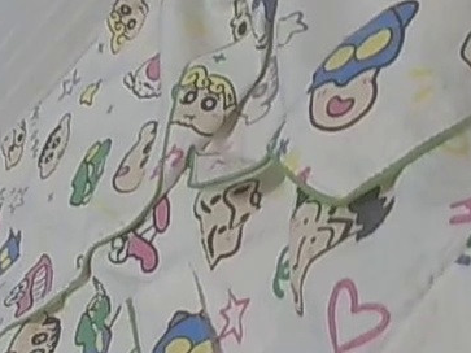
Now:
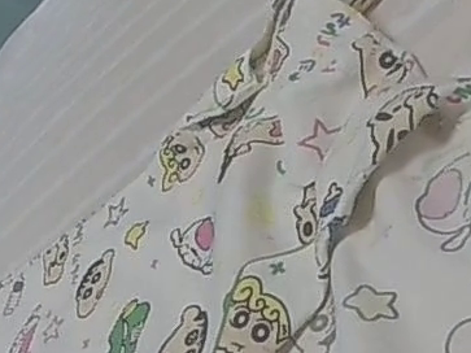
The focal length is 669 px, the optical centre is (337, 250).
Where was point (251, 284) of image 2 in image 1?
[195, 71]
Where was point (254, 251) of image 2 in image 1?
[195, 51]
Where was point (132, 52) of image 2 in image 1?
out of view
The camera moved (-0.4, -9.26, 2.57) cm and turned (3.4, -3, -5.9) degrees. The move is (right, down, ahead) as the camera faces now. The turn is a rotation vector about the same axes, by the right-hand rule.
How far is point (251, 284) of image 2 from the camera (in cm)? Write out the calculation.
In image 1: (195, 71)
Lens distortion: small
Corrected for the turn = (195, 71) rotated by (-3.4, 3, 5.9) degrees = (250, 103)
Disparity in y = 103 - 284 = -181 px
Pixels from centre = 103 - 250 = -147 px
Depth = (focal length · move down - pixels from centre · move ahead) / disparity = (669 · (-9.26) - (-147) · 2.57) / (-181) = (-6194.94 - (-377.79)) / (-181) = -5817.15 / (-181) = 32.1 cm
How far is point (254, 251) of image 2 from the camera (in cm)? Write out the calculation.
In image 1: (195, 51)
Lens distortion: too large to triangulate
Depth by eye ≈ 35.0 cm
